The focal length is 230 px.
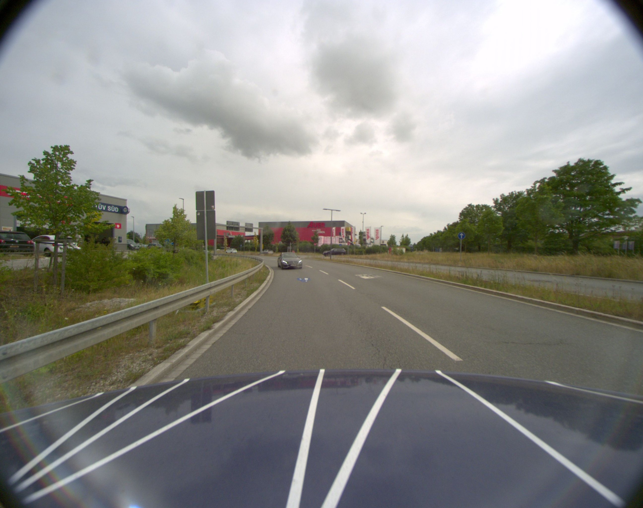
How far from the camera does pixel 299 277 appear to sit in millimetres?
14229

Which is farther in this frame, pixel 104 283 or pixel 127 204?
pixel 127 204

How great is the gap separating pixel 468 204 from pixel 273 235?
58.2 meters

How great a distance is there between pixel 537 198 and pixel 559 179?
6.96 meters

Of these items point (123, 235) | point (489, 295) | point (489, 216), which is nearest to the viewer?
point (489, 295)

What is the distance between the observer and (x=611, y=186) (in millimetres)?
23874

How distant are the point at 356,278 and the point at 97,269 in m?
11.7

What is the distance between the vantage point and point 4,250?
43.9 ft

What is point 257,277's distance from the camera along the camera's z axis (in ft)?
40.7

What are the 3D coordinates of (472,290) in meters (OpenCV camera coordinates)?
(5.16, 1.18, 7.78)

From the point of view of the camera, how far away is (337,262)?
2544 cm

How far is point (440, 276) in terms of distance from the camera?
11.1m

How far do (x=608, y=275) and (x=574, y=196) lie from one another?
82.4ft

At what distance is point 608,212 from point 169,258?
41.6m

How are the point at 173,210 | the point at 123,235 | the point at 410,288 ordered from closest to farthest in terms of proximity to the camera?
the point at 410,288 < the point at 173,210 < the point at 123,235

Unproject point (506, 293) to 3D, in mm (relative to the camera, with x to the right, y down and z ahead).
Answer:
(5895, 1199, 7255)

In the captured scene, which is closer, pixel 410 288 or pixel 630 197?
pixel 410 288

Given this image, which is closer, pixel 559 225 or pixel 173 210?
pixel 173 210

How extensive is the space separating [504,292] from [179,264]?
1818cm

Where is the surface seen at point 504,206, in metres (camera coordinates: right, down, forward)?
(33.57, -9.10, 41.64)

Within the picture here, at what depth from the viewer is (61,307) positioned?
7.36 metres

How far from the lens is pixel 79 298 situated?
8121 mm

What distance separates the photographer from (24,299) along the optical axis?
24.0 ft
